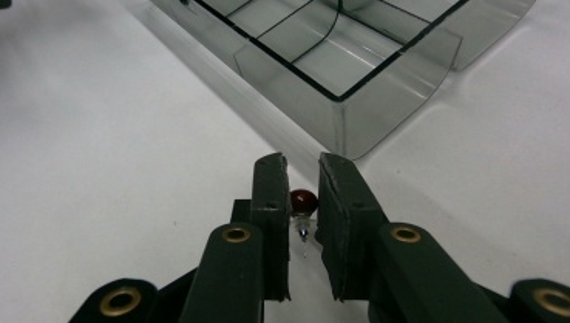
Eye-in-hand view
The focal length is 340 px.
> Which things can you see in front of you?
I can see my two gripper jaws, a small object with a rounded top between them, and a transparent divided container on a pale surface.
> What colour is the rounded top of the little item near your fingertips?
It is a dark reddish brown.
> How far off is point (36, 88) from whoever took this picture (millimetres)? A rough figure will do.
Point (36, 88) sits about 189 millimeters away.
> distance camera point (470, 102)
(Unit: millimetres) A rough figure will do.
About 136 millimeters.
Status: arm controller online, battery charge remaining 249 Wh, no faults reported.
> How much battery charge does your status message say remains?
The status message says 249 Wh remains.
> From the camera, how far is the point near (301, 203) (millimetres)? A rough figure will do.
The point near (301, 203) sits about 96 millimeters away.
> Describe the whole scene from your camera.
My dark gripper reaches in from the bottom of the view, with a small, shiny object with a reddish top between its two jaws. Beyond it, a see-through container with dividers and dark edging sits at the top of the view. Everything is on a plain, whitish surface.
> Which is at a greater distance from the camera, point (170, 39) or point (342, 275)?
Point (170, 39), I'd say.
